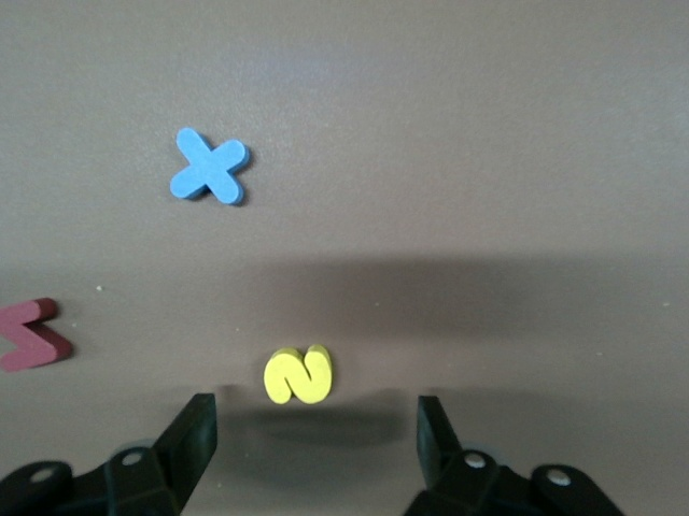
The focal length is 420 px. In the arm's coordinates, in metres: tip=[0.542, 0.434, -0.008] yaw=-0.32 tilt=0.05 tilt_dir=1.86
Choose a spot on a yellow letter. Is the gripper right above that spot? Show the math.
Yellow letter: at (291, 373)
Where the gripper would land: (319, 411)
Offset right in the image ~ -0.009 m
Offset up in the image ~ 0.019 m
Image right, in the arm's axes = (cos(yaw), sin(yaw)) = (cos(-0.32), sin(-0.32)) = (0.949, -0.315)
Image up, in the arm's axes = (-sin(yaw), cos(yaw)) = (0.315, 0.949)
Move = offset right * image right + offset up * image up = -0.009 * (0.949, -0.315) + 0.019 * (0.315, 0.949) = (-0.003, 0.021) m
Goal = tip + move = (0.542, 0.434) + (-0.003, 0.021) = (0.539, 0.455) m
Length of the move = sqrt((-0.003)**2 + 0.021**2) = 0.021 m
Lined up (within 0.02 m)? 0.021 >= 0.02, so no
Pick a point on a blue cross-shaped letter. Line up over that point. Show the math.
Blue cross-shaped letter: at (211, 169)
Where the gripper would land: (319, 411)
Offset right in the image ~ -0.035 m
Offset up in the image ~ 0.093 m
Image right, in the arm's axes = (cos(yaw), sin(yaw)) = (cos(-0.32), sin(-0.32)) = (0.949, -0.315)
Image up, in the arm's axes = (-sin(yaw), cos(yaw)) = (0.315, 0.949)
Move = offset right * image right + offset up * image up = -0.035 * (0.949, -0.315) + 0.093 * (0.315, 0.949) = (-0.004, 0.099) m
Goal = tip + move = (0.542, 0.434) + (-0.004, 0.099) = (0.538, 0.533) m
Length of the move = sqrt((-0.004)**2 + 0.099**2) = 0.099 m
Already lined up (within 0.02 m)? 0.099 >= 0.02, so no
